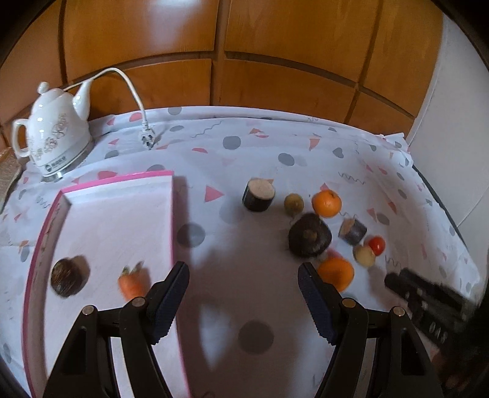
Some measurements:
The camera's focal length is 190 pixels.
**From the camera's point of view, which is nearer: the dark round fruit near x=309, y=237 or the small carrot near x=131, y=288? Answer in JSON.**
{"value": "small carrot"}

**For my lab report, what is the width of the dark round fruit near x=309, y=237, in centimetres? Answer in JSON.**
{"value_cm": 4.7}

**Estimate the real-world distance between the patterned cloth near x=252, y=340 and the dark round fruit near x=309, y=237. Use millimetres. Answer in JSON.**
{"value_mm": 118}

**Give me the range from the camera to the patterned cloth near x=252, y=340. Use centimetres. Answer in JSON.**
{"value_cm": 13.4}

